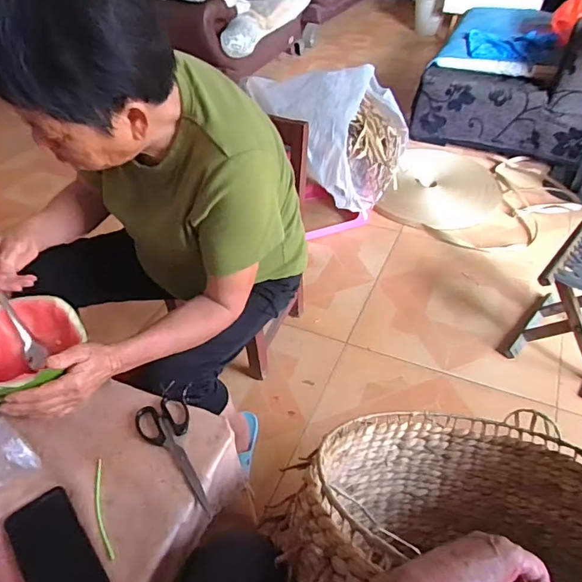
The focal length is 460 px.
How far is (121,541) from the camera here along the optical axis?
582 mm

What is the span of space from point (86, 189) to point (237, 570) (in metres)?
0.72

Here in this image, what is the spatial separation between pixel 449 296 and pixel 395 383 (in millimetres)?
431

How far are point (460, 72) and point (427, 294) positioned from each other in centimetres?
111.2

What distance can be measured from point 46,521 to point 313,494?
34.7 cm

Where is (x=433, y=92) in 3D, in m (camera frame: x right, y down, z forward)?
(0.642, -0.879, 2.095)

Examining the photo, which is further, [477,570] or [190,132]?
[190,132]

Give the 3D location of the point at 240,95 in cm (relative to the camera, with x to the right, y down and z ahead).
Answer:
(-7.7, -30.0, 75.0)

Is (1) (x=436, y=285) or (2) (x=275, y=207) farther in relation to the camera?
(1) (x=436, y=285)

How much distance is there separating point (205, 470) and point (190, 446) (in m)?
0.04

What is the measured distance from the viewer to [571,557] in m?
0.74

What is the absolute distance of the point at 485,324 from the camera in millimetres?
1412

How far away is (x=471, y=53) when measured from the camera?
204.3 centimetres

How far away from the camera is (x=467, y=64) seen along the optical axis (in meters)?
2.01

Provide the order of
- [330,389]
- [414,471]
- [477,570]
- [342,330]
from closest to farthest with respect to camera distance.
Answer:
[477,570] → [414,471] → [330,389] → [342,330]

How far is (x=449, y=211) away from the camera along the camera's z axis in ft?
6.14

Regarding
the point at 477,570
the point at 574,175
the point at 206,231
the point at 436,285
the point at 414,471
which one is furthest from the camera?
the point at 574,175

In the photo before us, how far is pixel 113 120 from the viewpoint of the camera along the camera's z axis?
0.58 meters

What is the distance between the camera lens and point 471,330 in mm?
1411

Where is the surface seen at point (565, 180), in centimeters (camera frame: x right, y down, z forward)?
(114.0, -45.1, 188.2)

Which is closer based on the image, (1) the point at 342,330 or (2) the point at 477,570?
(2) the point at 477,570

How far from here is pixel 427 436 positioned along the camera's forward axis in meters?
0.84

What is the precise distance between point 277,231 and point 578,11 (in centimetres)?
205.9
